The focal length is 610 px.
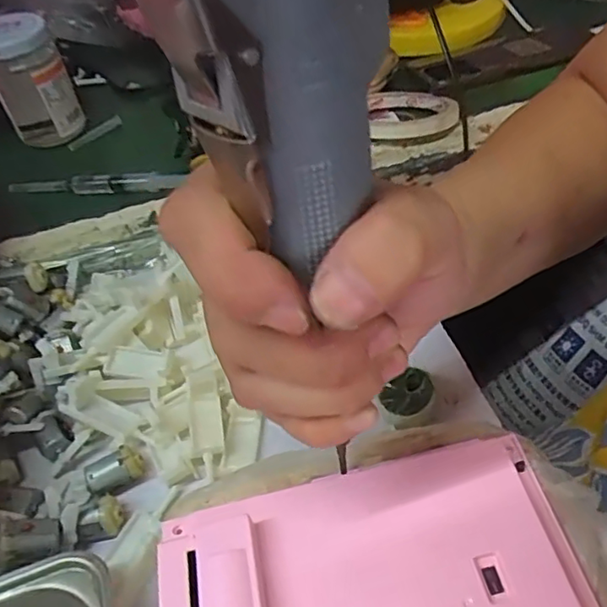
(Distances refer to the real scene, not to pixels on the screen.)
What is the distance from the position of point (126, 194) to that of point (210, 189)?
37.2 centimetres

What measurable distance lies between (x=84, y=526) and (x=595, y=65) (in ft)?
1.165

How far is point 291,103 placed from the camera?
12.7 cm

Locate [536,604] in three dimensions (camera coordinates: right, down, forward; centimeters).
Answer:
(8.5, 11.0, 21.3)

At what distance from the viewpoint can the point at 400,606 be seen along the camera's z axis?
0.692 ft

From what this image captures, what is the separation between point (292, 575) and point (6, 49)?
1.548ft

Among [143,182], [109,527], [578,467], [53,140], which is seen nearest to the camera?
[109,527]

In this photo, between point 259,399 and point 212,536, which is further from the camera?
point 212,536

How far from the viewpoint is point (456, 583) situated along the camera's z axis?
21.4 centimetres

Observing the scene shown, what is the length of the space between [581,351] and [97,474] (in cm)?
71.6

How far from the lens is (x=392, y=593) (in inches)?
8.42

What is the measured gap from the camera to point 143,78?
25.24 inches

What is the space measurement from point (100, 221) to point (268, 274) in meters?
0.343

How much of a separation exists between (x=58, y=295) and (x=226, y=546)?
24.5 cm

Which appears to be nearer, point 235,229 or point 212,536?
point 235,229

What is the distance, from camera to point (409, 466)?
25.1 centimetres

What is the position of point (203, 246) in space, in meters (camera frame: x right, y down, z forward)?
(-0.025, -0.014, 0.150)

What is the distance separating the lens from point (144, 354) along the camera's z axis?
0.359m

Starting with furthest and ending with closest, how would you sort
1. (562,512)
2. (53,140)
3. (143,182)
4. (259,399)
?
(53,140) > (143,182) > (562,512) > (259,399)

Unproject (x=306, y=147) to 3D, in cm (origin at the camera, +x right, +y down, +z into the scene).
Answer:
(0.1, -3.4, 13.4)

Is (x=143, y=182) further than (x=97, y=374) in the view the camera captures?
Yes

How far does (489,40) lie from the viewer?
61.7 centimetres

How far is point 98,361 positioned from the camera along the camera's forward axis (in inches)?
13.98
